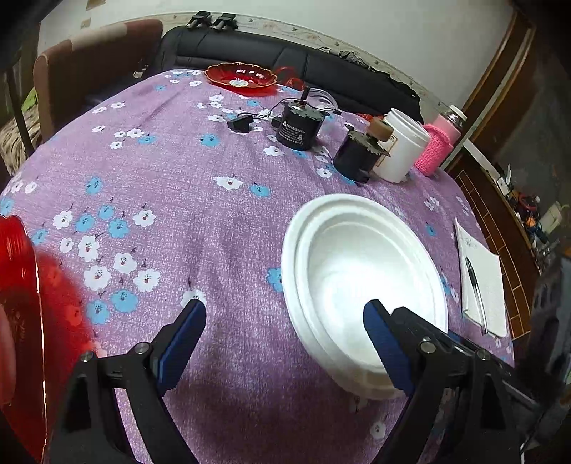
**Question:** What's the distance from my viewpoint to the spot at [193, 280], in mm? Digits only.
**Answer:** 148

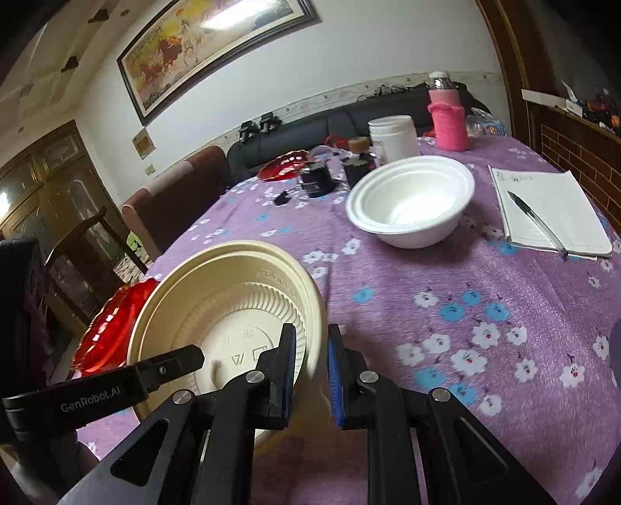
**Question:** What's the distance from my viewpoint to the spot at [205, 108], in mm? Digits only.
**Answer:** 1533

